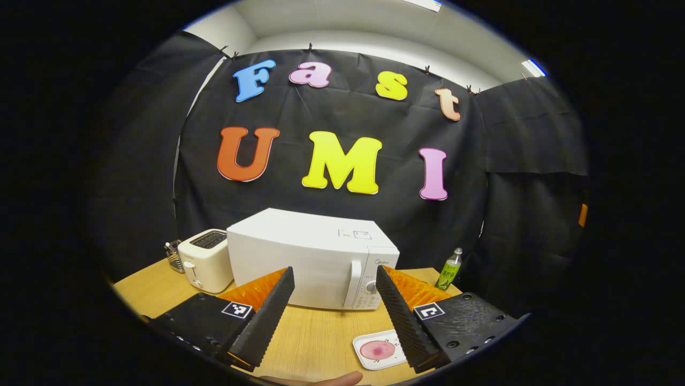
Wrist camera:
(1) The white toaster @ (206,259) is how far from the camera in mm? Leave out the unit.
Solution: 287
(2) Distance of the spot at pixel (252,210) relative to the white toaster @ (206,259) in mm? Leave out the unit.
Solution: 407
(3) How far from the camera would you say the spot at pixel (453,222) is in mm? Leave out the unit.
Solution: 725
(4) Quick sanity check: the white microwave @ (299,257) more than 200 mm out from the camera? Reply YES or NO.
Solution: YES
